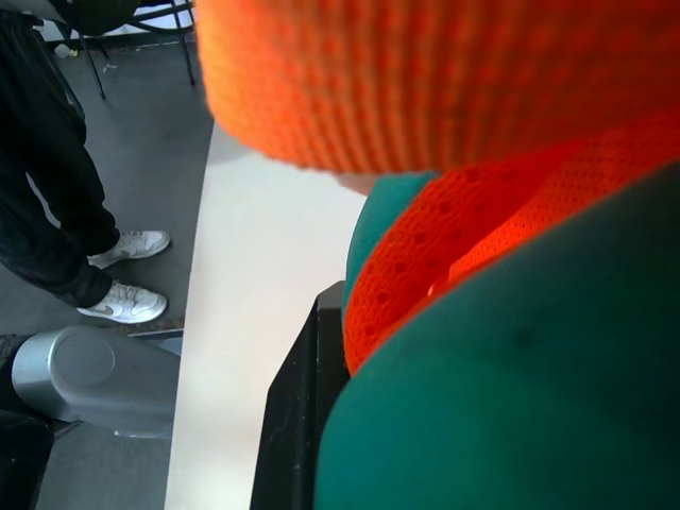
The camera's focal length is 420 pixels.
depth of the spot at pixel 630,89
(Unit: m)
About 0.055m from the camera.
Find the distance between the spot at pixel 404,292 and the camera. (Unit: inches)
It's 2.7in away.
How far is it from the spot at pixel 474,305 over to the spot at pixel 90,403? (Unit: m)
0.430m or so.
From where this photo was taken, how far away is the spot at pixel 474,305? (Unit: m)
Looks like 0.067m.
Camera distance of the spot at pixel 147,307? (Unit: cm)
It's about 108.9cm away.
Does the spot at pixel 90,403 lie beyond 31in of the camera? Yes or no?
no
